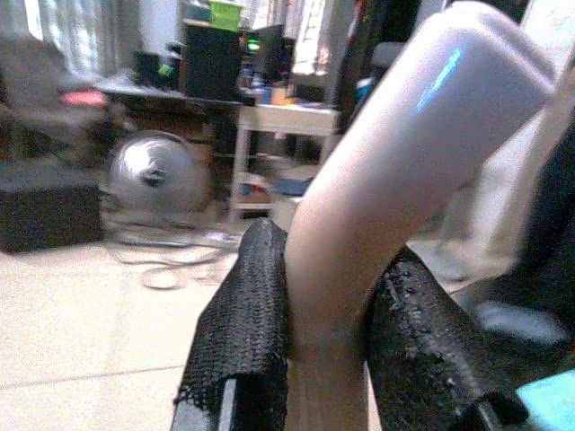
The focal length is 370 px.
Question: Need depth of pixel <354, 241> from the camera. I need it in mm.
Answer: 65 mm

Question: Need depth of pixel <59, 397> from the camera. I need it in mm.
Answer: 916 mm

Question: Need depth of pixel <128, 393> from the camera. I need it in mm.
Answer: 949 mm

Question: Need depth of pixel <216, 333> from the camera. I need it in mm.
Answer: 58 mm

